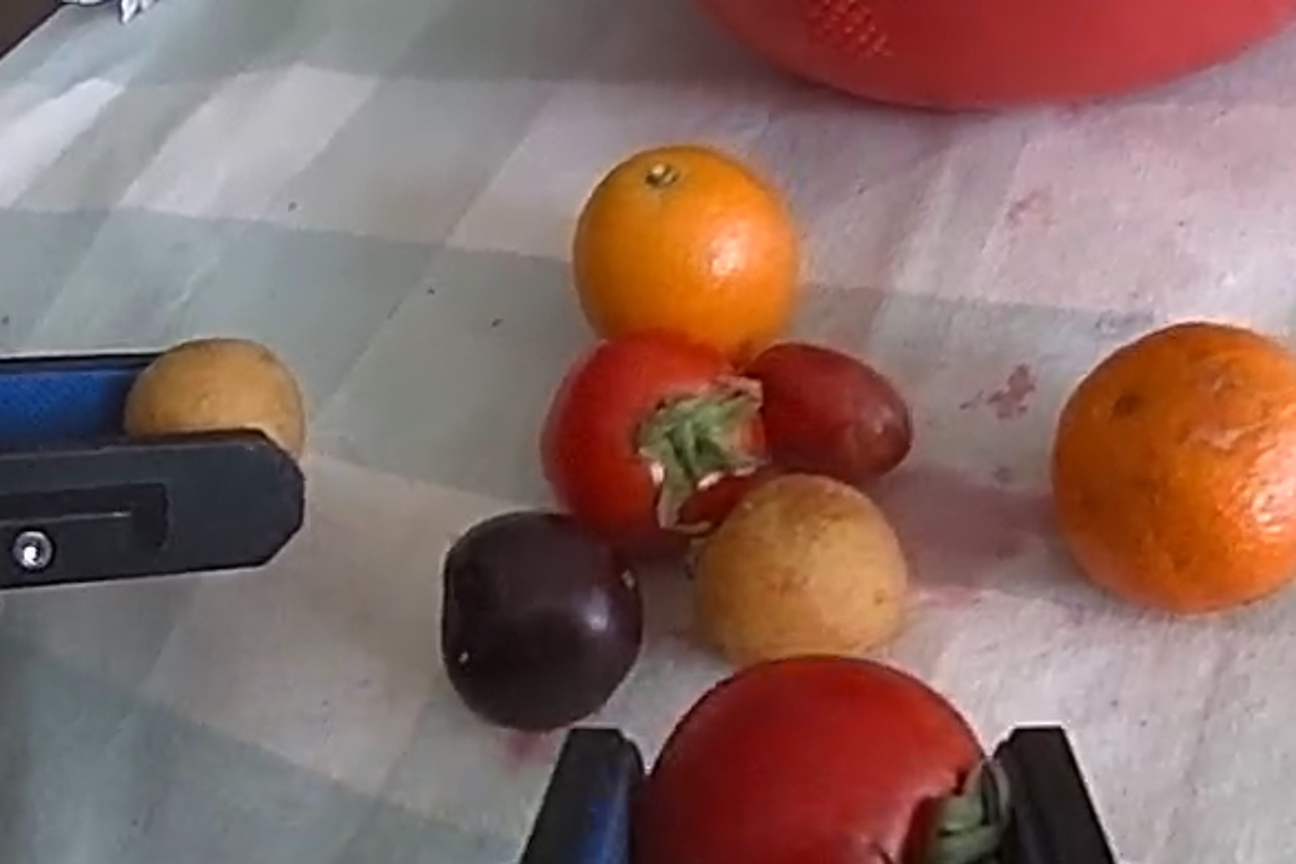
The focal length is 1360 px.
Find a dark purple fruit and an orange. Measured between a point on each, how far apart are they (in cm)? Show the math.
Dark purple fruit: at (539, 630), depth ≈ 17.3 cm
Orange: at (1204, 439), depth ≈ 15.7 cm
Gap across the image ≈ 8.6 cm
Depth gap = 17.3 − 15.7 = 1.6 cm
Total distance = √(gap across the image² + depth gap²) = √(8.6² + 1.6²) = 8.7 cm
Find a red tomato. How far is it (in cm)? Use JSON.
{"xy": [809, 820], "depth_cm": 10.7}
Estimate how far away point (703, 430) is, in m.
0.183
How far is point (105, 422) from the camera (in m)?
0.192
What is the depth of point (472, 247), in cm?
26.3
